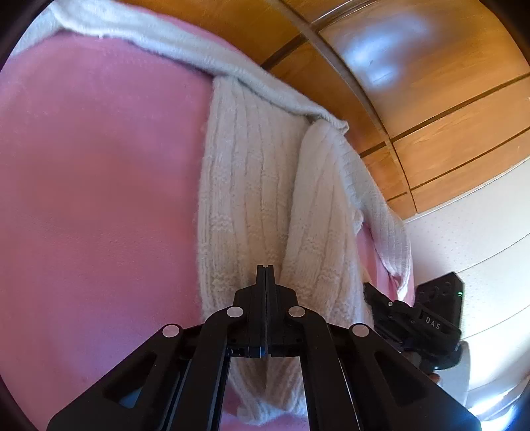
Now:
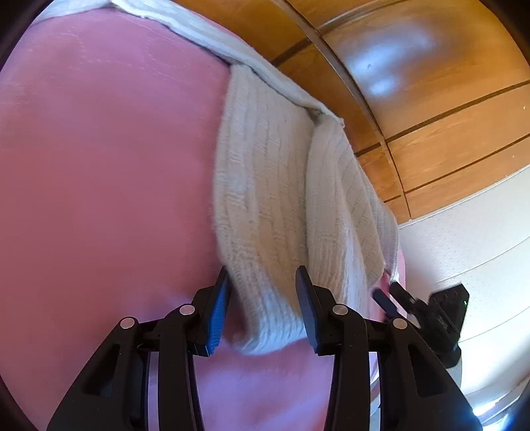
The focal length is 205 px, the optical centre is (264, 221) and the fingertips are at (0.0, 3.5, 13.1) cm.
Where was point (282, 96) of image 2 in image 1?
[277, 107]
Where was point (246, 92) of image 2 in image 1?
[233, 111]
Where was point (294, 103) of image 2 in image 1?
[292, 114]
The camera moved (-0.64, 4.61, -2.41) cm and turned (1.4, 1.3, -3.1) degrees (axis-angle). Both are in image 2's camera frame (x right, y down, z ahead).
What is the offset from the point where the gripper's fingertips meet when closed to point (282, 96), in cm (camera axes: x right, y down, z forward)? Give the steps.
Same point in image 1: (277, 107)
Lens distortion: too large to triangulate
Depth by eye ≈ 25.1 cm
Right of the camera ≈ 2.6 cm
Down from the camera ≈ -17.7 cm
From the fingertips = (right, down, depth) − fingertips = (2.6, -17.7, 25.1) − (0.0, 3.5, 13.1) = (2.6, -21.2, 12.0) cm
Between the fingers? no
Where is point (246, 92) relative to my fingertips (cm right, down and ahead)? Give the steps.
Same point in image 1: (233, 111)
Lens distortion: too large to triangulate
Depth by eye ≈ 19.1 cm
Right of the camera ≈ -1.9 cm
Down from the camera ≈ -14.0 cm
From the fingertips = (right, down, depth) − fingertips = (-1.9, -14.0, 19.1) − (0.0, 3.5, 13.1) = (-1.9, -17.5, 6.0) cm
Between the fingers? no
